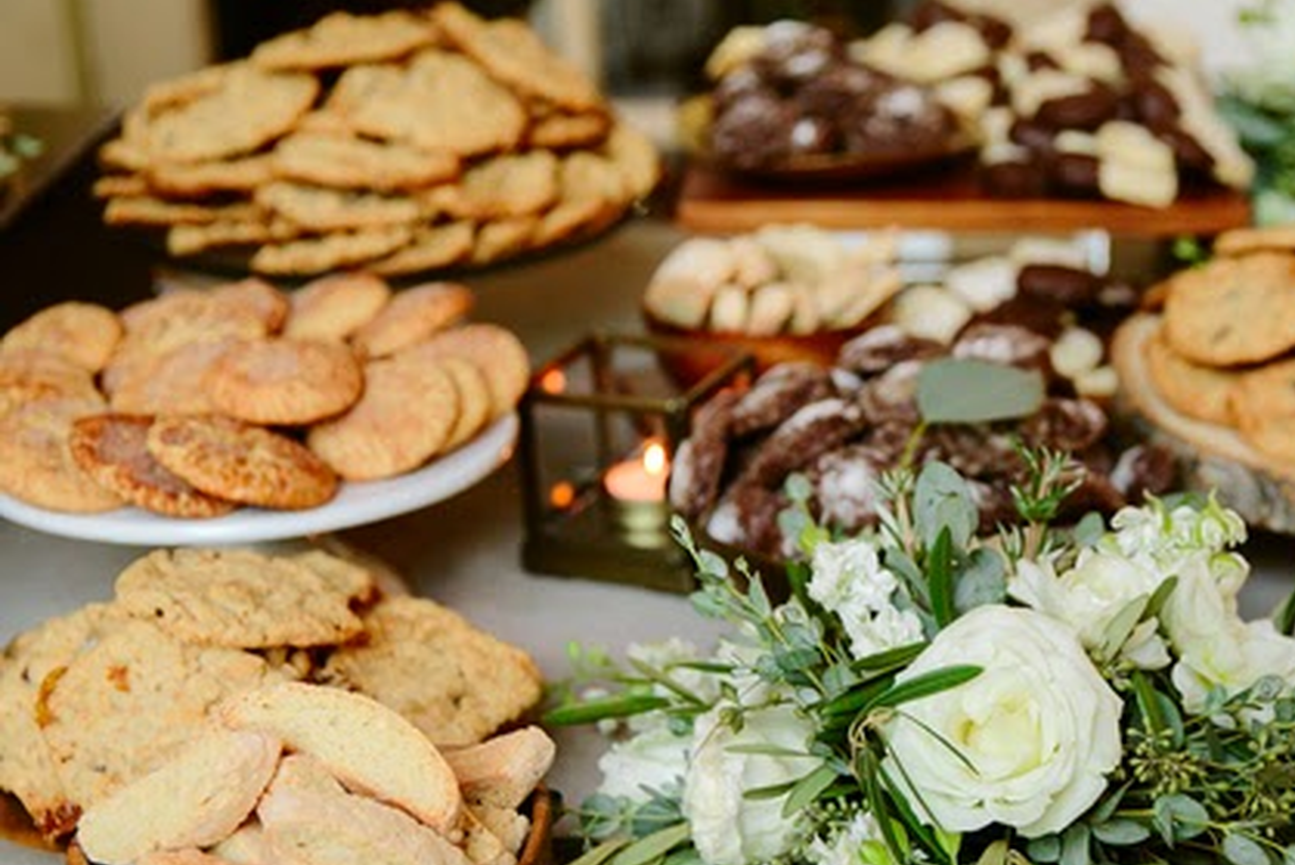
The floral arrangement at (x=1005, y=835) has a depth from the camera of 1114 millimeters.
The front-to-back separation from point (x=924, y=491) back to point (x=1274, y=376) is 295 millimeters.
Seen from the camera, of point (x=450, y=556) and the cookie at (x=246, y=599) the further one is point (x=450, y=556).
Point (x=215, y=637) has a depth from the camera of 1187 millimeters.
